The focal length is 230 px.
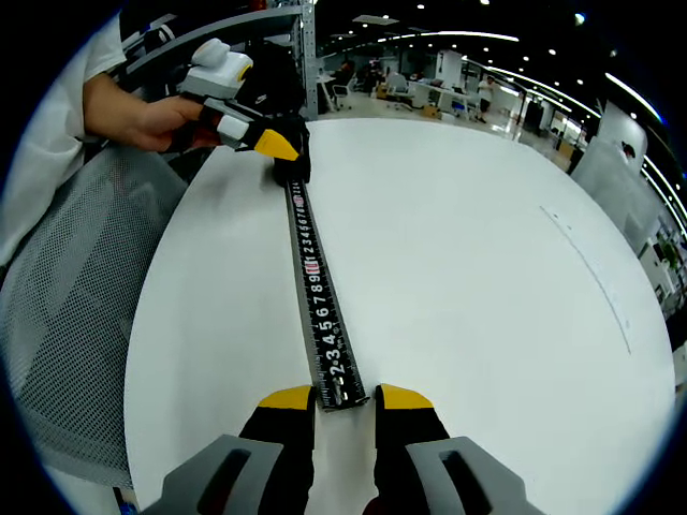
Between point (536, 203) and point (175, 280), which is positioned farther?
point (536, 203)

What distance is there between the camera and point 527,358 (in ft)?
0.410

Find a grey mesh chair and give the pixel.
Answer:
(76, 321)

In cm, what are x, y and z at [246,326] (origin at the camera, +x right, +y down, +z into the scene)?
(-7.1, 3.9, 14.7)

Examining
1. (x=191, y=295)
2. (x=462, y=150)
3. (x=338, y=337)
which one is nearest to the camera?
(x=338, y=337)

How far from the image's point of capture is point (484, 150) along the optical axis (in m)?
0.413

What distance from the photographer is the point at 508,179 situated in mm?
316

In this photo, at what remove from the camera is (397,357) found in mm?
135

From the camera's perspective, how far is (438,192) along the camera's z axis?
0.267 m

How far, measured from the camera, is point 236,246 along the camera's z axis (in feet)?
0.657

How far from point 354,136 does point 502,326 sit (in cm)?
44.1

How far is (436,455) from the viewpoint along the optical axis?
46 millimetres

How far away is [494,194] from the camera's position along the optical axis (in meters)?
0.270

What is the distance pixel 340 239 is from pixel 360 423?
15.2 cm

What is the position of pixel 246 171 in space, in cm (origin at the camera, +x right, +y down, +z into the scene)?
(-16.5, -16.7, 32.5)

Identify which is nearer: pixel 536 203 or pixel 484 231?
pixel 484 231

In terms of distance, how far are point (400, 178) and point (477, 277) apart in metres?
0.183

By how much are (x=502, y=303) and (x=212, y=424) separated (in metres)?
0.234
